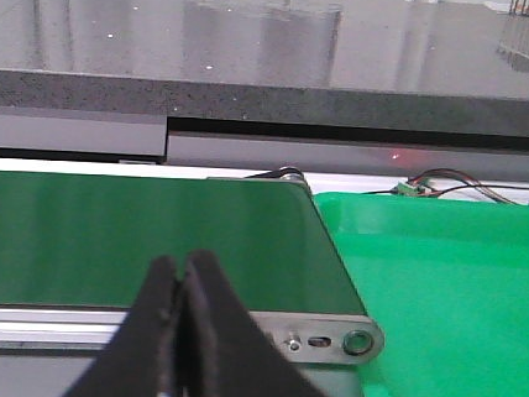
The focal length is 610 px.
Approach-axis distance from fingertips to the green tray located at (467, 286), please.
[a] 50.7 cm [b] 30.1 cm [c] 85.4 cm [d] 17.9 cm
[b]
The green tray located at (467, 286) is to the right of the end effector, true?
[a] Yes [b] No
[a]
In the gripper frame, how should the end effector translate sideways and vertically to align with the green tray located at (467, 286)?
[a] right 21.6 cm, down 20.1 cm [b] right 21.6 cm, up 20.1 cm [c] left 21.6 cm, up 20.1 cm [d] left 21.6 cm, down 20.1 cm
[a]
